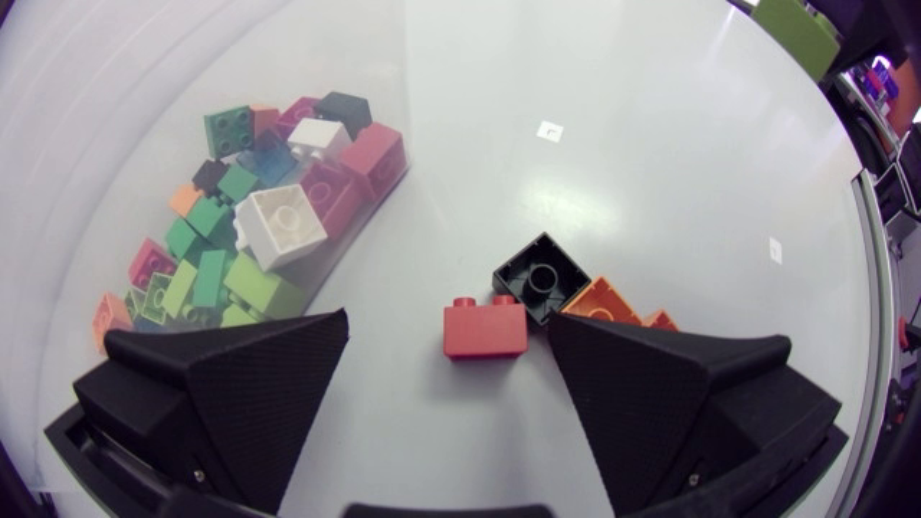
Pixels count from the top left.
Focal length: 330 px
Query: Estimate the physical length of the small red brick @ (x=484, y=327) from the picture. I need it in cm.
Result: 3.1 centimetres
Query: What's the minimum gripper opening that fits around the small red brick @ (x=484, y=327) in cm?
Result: 2.0 centimetres
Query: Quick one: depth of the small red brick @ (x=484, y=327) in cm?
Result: 12.0 centimetres
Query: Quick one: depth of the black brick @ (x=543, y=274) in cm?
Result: 13.7 centimetres
